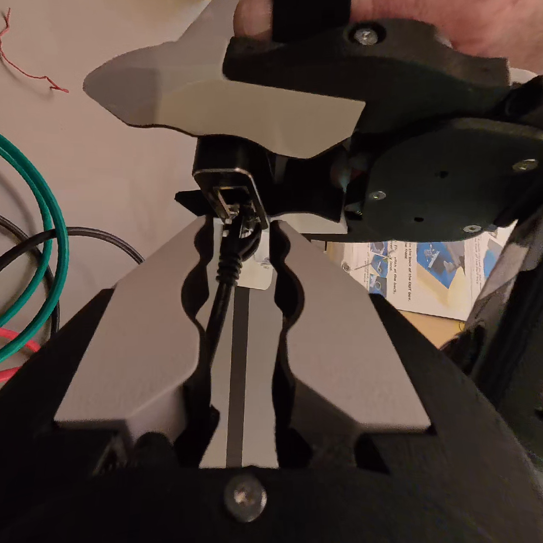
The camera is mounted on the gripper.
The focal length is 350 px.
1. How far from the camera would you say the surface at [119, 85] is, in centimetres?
10.6
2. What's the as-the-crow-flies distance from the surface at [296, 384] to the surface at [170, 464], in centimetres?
2.7
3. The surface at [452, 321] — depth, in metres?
0.513
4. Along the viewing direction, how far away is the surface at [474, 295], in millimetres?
529
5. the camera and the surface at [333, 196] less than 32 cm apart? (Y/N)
Y.
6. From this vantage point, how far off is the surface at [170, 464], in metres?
0.056
